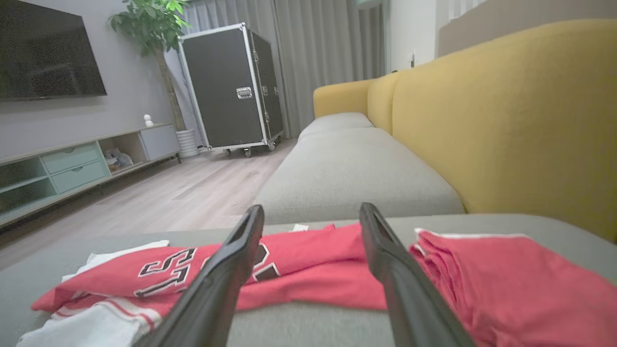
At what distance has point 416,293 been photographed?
6.4cm

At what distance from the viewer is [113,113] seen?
7.839 feet

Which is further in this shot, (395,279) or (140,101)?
(140,101)

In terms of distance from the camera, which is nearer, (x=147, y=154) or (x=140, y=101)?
(x=147, y=154)

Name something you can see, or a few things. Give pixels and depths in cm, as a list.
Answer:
- yellow backrest [506, 121]: 45.4 cm

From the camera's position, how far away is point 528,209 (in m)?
0.477

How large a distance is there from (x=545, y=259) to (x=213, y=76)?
2.803 meters

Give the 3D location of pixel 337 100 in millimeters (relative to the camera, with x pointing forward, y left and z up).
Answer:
(2626, -314, 1020)

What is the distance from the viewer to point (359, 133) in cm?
129.2

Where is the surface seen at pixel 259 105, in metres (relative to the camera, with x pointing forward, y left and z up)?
(2.492, 0.517, 0.917)

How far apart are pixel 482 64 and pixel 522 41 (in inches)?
3.62

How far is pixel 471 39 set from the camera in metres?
1.095

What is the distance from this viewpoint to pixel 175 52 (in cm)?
321.8

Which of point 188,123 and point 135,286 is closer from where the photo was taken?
point 135,286

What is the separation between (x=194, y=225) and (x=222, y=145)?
160.1 centimetres

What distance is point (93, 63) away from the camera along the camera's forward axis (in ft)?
6.914

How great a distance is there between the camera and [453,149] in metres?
0.647

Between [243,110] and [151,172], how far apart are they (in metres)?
1.262
